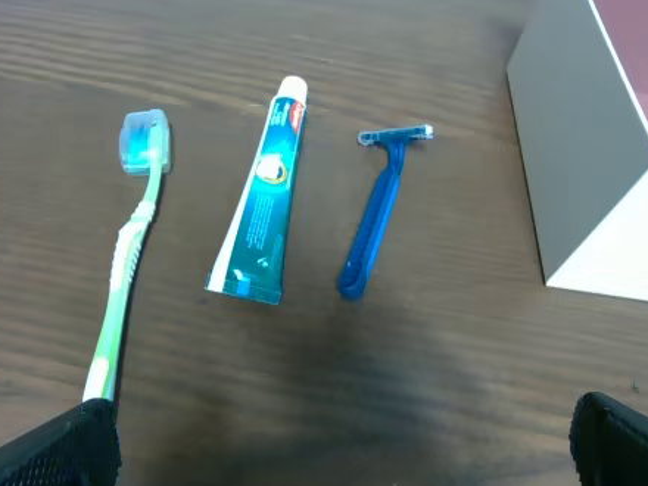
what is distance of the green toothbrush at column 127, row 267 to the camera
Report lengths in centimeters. 22
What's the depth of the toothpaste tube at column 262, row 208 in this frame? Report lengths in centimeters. 24
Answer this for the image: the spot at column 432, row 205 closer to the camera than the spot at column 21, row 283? No.
